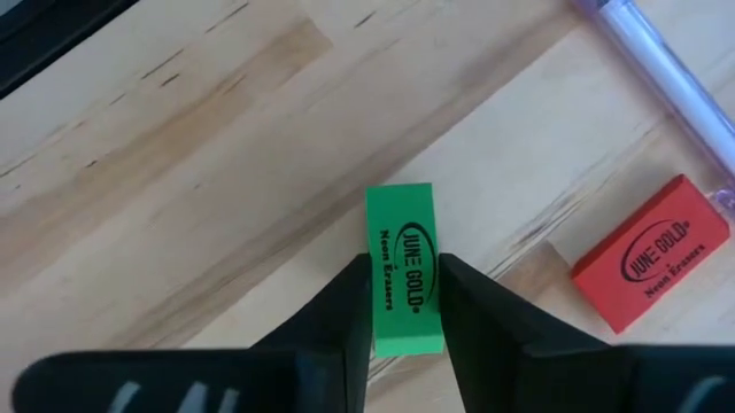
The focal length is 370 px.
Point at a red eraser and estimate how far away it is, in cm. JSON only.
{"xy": [650, 255], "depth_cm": 9.9}
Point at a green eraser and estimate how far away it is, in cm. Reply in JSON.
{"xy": [404, 248], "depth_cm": 9.7}
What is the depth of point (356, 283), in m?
0.084
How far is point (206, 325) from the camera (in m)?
0.100
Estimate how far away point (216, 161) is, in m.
0.102
